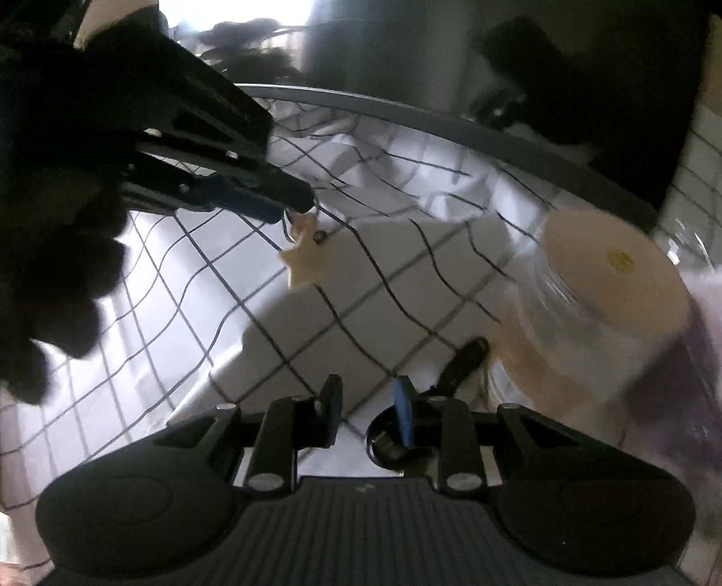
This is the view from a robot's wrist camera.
lens-to-surface at [400, 345] distance (millimetres): 189
3D dist the surface at [372, 178] to the surface at [333, 173] (millimetres): 37
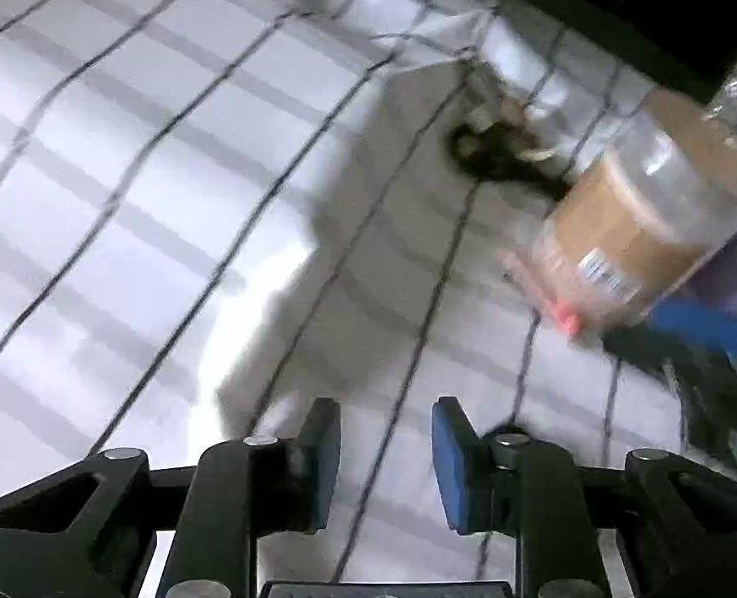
lens-to-surface at [555, 353] distance (millimetres): 272
3D dist the surface at [555, 353] to the surface at [454, 78] (millimetres): 165
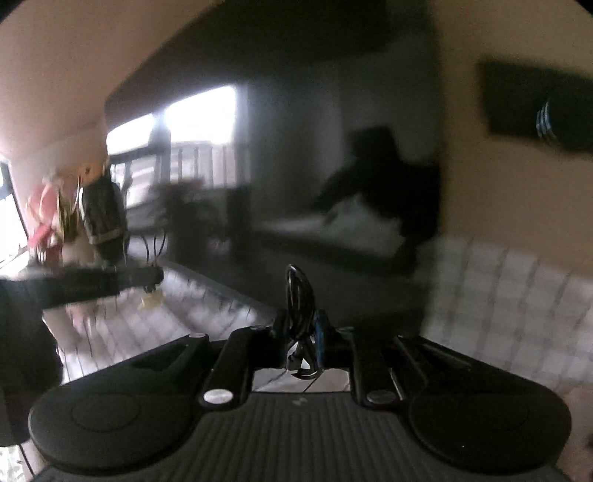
lens-to-surface at [250, 131] distance (millimetres): 282
3D dist the surface at [87, 134] to the surface at [135, 197] (millimetres): 900
